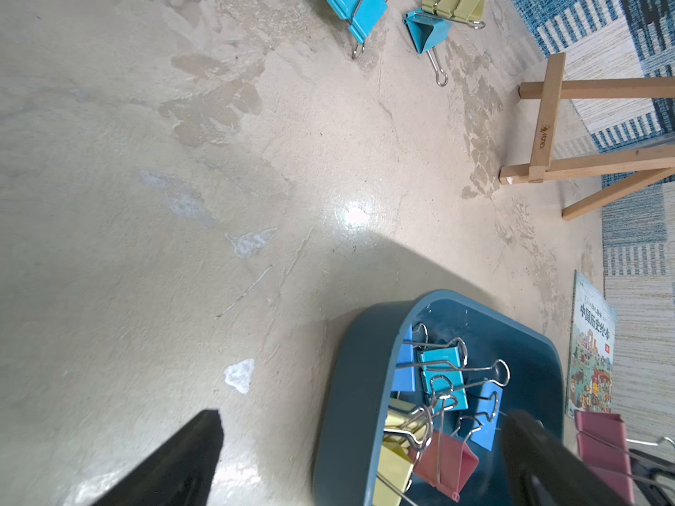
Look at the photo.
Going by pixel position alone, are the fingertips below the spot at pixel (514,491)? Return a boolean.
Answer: False.
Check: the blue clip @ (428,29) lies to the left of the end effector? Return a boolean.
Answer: false
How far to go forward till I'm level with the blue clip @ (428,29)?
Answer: About 27.2 centimeters along the axis.
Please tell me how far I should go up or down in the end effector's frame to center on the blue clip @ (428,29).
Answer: Go 14.0 centimeters up.
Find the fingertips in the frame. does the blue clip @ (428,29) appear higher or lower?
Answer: In the frame, the blue clip @ (428,29) appears higher than the fingertips.
